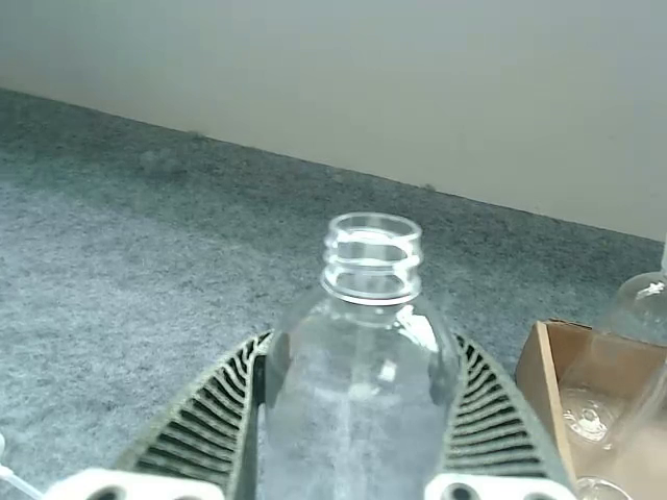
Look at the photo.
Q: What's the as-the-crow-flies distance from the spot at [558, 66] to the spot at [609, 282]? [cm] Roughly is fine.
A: 18 cm.
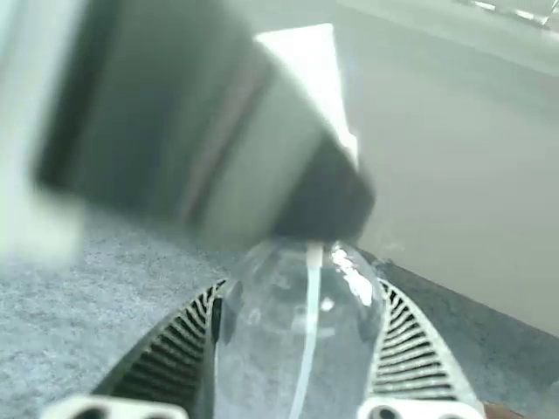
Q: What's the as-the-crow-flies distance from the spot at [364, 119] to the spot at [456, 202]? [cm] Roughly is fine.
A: 14 cm.
